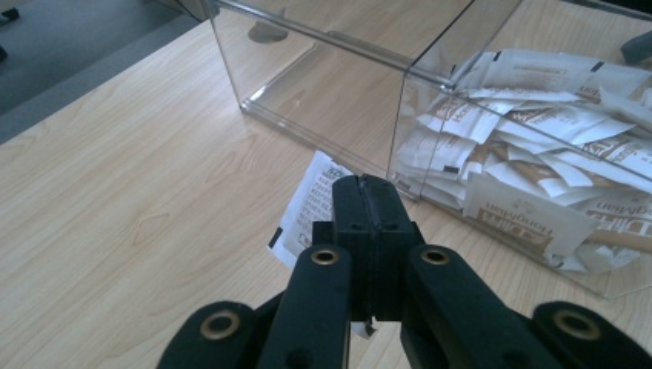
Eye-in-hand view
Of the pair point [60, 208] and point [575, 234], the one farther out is point [60, 208].
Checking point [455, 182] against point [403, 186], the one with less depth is point [455, 182].
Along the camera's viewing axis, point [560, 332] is 53 millimetres out.
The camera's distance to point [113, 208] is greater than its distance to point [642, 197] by 82 millimetres.
